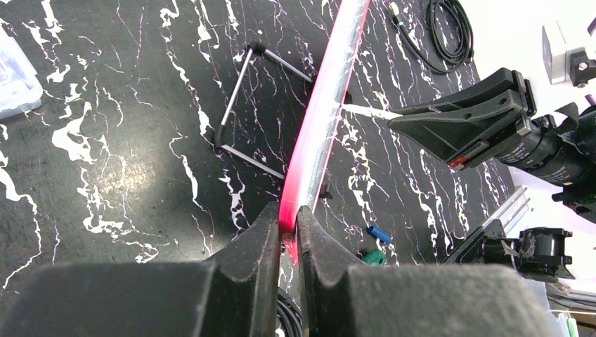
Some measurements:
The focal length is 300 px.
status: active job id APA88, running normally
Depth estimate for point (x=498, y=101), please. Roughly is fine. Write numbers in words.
Twenty-eight centimetres

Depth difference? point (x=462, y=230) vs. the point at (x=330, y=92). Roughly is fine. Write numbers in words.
Forty-eight centimetres

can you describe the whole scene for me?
a black surface with white marble-like veins fills most of the view, with a long pink-edged clear strip running across it and a thin black and grey frame underneath. dark gripper fingers are at the bottom, and a second black robot gripper comes in from the right. there's also a coiled black cable at the top, a clear plastic item on the left and a few small blue and green things near the bottom.

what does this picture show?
a gripper's dark fingers are at the end of a long pink and clear strip above a black marbled surface, with another robot gripper reaching in from the right.

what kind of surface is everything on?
a black marble-look surface with white veins

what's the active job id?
APA88

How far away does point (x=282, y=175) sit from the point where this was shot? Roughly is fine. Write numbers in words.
Thirty-nine centimetres

